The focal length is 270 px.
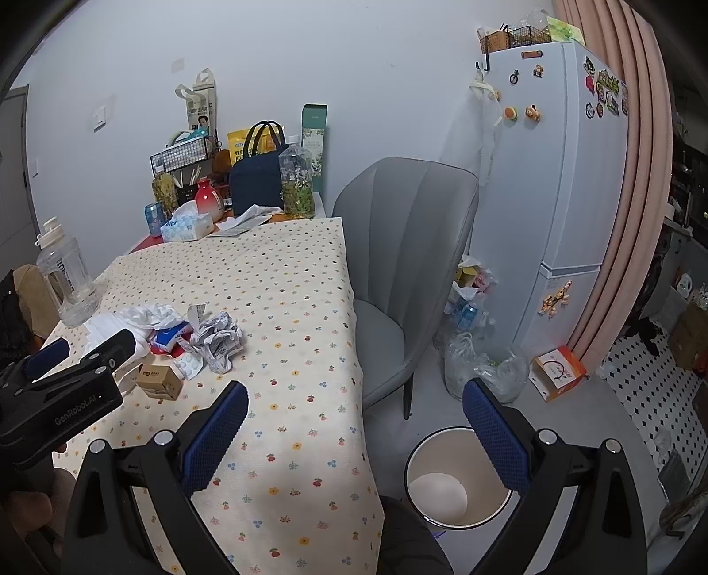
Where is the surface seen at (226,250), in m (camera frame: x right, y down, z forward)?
(-0.287, -0.119, 0.558)

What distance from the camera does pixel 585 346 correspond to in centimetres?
98.1

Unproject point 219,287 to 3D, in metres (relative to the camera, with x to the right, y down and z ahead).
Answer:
(-0.232, -0.027, 0.429)

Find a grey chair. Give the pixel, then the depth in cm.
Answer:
[398, 274], 77.1 cm

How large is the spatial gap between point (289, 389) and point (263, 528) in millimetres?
146

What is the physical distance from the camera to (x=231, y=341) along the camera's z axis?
0.916ft

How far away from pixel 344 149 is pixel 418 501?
4.076 ft

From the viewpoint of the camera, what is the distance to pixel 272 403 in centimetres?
25.0

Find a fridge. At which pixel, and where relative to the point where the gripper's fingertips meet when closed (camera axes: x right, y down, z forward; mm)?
(558,177), offset (673, -451, 505)

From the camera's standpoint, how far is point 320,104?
852 millimetres

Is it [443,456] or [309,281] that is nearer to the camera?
[309,281]

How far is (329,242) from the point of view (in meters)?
0.568

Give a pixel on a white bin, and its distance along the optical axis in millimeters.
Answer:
[456,478], 604 millimeters

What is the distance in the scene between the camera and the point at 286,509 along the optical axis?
0.537 ft

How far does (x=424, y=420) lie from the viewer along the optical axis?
0.987 meters

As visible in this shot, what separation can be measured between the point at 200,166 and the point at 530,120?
4.036 feet

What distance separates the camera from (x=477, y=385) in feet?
0.320

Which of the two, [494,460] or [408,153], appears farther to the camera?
[408,153]

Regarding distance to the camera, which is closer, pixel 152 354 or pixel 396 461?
pixel 152 354

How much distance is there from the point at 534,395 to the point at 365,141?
1.342 meters
